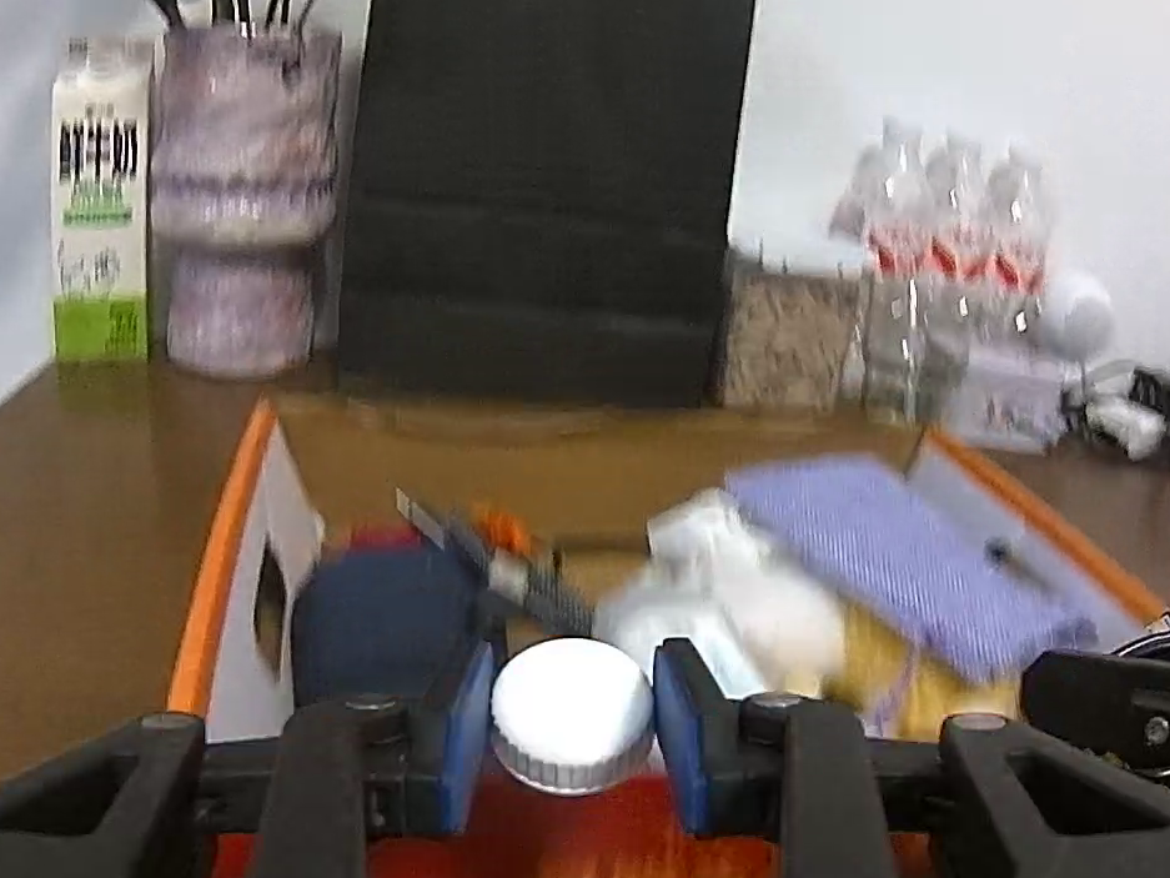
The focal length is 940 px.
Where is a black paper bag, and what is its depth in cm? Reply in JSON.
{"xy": [547, 159], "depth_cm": 59.9}
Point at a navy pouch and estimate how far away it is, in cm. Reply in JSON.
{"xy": [385, 615], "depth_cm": 29.8}
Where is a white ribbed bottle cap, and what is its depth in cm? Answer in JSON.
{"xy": [572, 715], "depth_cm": 12.5}
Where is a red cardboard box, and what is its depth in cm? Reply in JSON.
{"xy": [235, 546], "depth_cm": 28.4}
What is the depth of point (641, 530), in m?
0.451
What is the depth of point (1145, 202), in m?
0.756
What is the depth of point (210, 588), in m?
0.250
